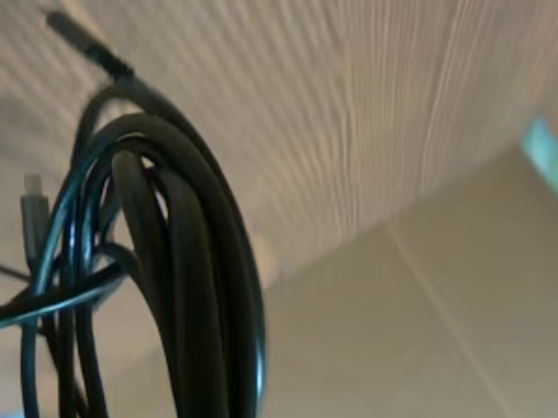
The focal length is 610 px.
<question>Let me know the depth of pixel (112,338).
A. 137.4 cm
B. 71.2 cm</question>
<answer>B. 71.2 cm</answer>
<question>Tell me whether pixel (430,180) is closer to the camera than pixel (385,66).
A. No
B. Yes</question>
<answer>A. No</answer>
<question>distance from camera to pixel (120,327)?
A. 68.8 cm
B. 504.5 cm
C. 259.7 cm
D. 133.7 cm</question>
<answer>A. 68.8 cm</answer>
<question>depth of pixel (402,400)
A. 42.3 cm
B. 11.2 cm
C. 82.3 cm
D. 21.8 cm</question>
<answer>C. 82.3 cm</answer>
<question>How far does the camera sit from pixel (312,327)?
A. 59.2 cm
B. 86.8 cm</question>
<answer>B. 86.8 cm</answer>
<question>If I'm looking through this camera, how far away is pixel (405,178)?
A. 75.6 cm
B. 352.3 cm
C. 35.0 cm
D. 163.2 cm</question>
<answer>A. 75.6 cm</answer>
